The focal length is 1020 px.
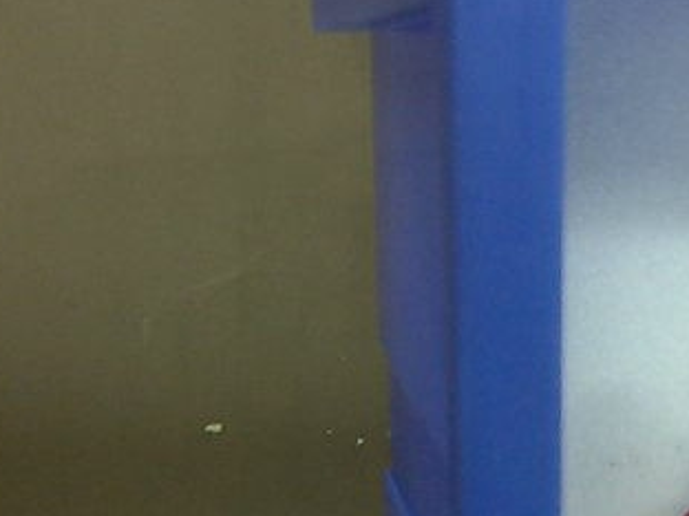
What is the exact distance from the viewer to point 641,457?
302 mm

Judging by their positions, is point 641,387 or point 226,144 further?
point 226,144

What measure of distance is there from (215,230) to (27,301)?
66 mm

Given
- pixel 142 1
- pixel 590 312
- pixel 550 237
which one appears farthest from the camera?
pixel 142 1

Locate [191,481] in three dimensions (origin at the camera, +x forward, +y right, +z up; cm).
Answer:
(36.0, -5.3, -7.8)

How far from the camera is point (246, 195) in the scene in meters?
0.342

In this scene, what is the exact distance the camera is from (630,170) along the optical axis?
28.4 cm

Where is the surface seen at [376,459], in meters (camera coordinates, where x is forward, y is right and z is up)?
(0.358, 0.011, -0.071)

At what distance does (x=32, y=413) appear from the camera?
35.4cm

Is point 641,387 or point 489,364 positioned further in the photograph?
point 641,387

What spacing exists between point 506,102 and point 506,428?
0.115 feet

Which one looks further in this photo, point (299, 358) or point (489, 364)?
point (299, 358)

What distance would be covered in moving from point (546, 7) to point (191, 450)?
28.3 centimetres

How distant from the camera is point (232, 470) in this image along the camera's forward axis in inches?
14.16

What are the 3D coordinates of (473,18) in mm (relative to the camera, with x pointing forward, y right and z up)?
(99, 13, 23)

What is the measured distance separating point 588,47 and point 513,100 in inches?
7.32

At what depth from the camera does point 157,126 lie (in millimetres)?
338

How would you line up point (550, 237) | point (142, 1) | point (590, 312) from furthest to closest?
point (142, 1) > point (590, 312) > point (550, 237)

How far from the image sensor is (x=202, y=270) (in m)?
0.347

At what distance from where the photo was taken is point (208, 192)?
0.342m

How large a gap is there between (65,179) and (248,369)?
8.7cm

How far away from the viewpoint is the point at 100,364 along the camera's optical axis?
35.2cm

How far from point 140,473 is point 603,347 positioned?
0.167m
